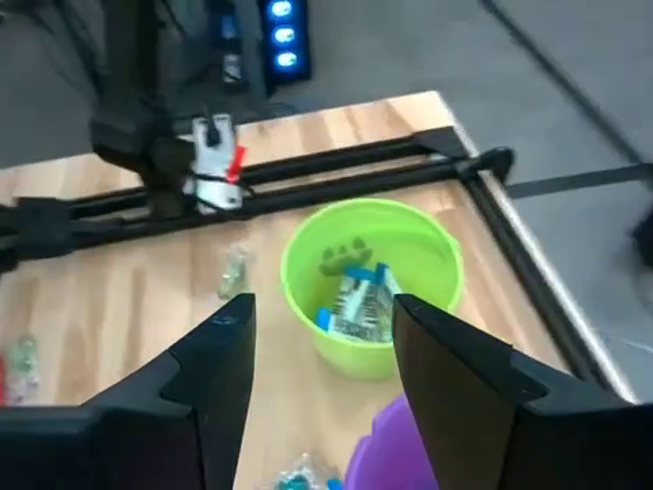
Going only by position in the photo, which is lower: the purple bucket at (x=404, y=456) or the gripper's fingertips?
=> the purple bucket at (x=404, y=456)
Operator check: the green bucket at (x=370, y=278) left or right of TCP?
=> right
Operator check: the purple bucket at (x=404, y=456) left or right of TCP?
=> right
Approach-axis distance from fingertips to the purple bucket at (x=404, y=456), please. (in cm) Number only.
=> 15.3
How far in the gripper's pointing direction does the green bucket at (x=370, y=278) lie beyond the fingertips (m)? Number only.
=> 0.309
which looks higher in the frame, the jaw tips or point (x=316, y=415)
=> the jaw tips
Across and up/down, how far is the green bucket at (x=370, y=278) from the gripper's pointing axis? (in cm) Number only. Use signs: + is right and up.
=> [6.7, -13.5]
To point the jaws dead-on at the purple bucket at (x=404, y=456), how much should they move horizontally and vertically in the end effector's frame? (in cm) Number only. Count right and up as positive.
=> [7.2, -20.7]
